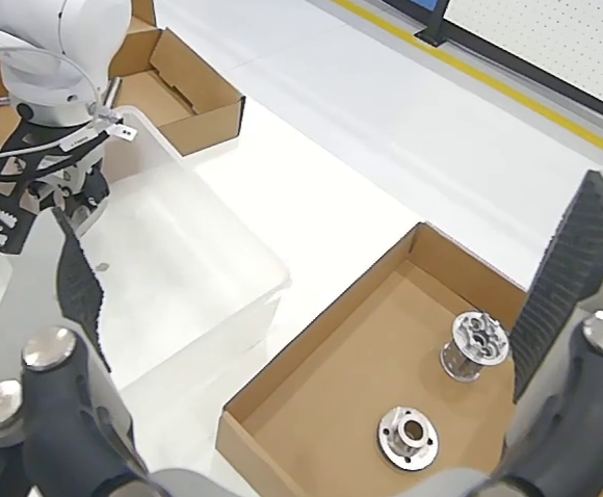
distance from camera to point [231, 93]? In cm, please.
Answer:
Its depth is about 67.0 centimetres.
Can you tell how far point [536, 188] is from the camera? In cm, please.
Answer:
It's 162.2 centimetres away.
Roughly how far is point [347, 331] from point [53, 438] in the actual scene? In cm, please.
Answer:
roughly 47.7 centimetres
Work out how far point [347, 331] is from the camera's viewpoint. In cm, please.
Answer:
Maybe 54.3 centimetres.
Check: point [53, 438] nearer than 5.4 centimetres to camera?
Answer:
no
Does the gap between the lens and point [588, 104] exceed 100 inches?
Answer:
no
